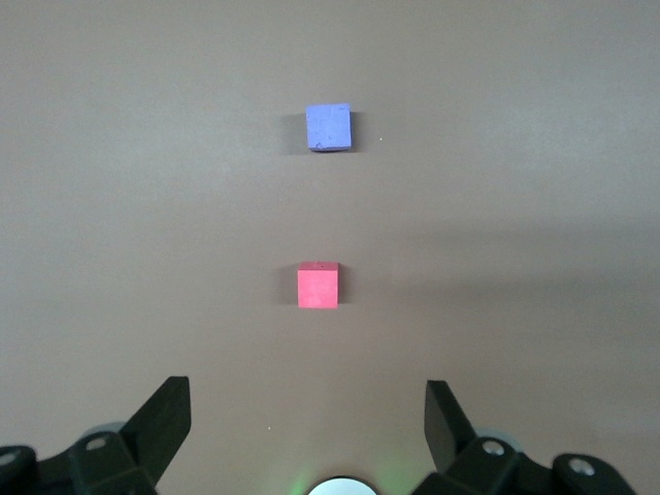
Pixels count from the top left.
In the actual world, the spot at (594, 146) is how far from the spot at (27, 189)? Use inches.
36 inches
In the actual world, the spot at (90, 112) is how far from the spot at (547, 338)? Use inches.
33 inches
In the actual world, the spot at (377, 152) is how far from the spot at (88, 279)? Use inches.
21 inches
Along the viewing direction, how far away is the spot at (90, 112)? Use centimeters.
62 centimeters
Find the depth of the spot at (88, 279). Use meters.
0.67 meters
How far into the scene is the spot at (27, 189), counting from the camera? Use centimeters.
64 centimeters
